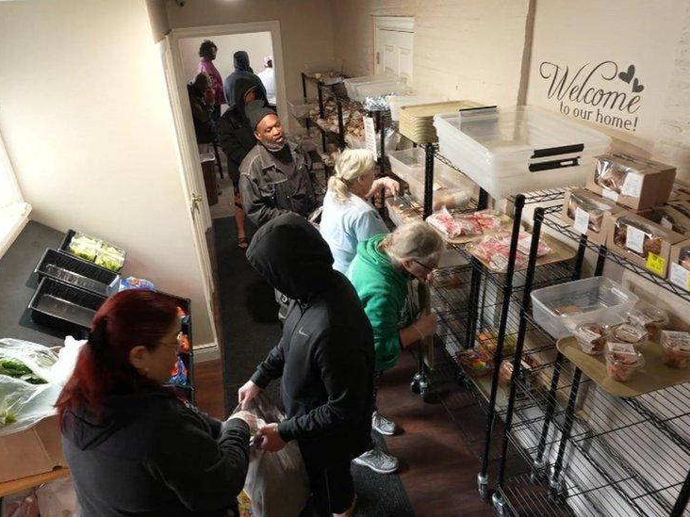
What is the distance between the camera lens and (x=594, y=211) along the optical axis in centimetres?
143

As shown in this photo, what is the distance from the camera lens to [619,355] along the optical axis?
142 cm

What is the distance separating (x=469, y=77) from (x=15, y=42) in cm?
228

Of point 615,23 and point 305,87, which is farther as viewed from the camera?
point 305,87

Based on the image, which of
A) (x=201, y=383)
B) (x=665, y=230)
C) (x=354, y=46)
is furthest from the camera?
(x=354, y=46)

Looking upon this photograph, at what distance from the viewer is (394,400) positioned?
300 centimetres

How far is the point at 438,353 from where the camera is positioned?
10.9 ft

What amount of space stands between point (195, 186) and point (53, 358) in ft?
8.73

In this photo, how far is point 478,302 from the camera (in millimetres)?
2821

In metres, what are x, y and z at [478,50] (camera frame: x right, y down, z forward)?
(0.68, -1.07, 2.50)

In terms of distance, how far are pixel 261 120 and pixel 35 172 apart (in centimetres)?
141

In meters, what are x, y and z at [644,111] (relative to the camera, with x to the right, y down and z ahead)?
(1.01, -0.50, 1.68)

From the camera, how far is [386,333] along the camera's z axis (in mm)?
1981

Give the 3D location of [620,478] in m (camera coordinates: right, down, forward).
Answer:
(1.10, 0.88, 1.97)

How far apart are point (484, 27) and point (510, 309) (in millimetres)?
1439

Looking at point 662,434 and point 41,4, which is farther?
point 41,4

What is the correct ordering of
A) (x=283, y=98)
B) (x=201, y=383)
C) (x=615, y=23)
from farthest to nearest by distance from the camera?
1. (x=283, y=98)
2. (x=201, y=383)
3. (x=615, y=23)

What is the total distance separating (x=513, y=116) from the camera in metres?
2.21

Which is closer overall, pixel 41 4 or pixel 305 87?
pixel 41 4

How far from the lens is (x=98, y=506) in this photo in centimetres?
118

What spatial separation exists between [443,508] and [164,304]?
6.10ft

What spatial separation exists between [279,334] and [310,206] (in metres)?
0.99

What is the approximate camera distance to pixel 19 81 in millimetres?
2277
